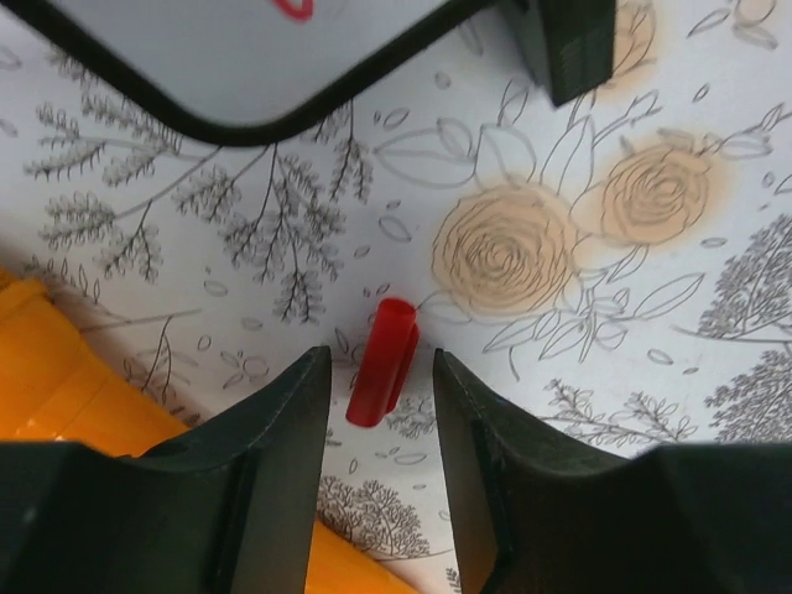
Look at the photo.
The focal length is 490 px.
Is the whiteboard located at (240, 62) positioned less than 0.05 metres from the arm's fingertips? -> No
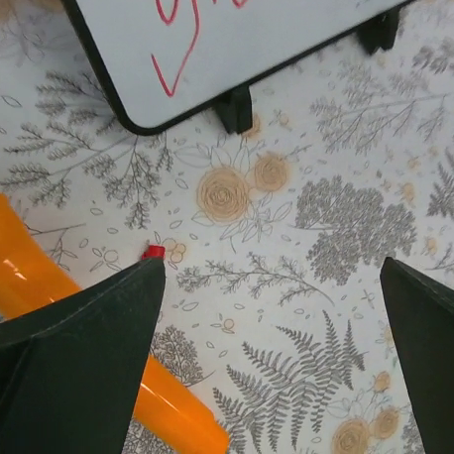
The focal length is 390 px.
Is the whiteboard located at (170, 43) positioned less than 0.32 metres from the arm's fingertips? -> Yes
